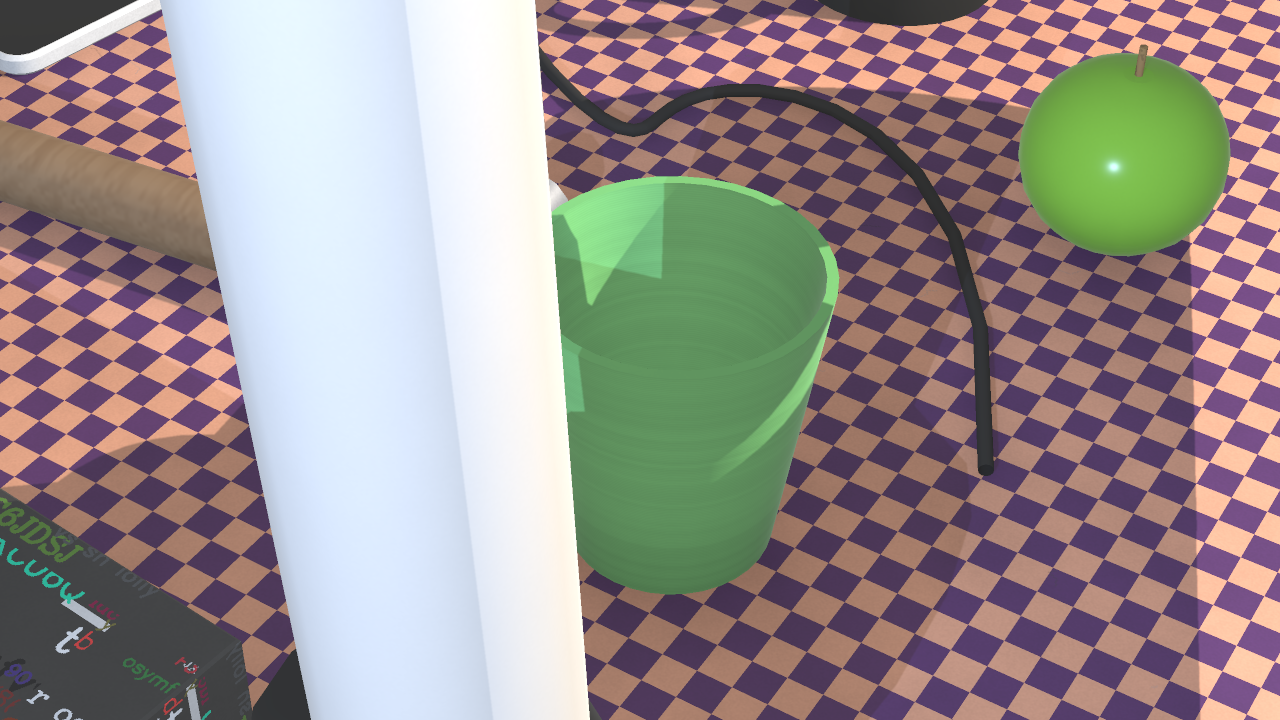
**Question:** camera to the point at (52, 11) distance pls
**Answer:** about 79.2 cm

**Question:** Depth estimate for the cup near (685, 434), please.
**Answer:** about 54.2 cm

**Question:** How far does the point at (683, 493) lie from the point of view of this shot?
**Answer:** about 56.0 cm

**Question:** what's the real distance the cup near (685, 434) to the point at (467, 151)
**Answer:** about 25.8 cm

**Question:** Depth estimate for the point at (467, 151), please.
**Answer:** about 29.1 cm

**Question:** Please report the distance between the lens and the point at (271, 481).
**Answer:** about 34.0 cm

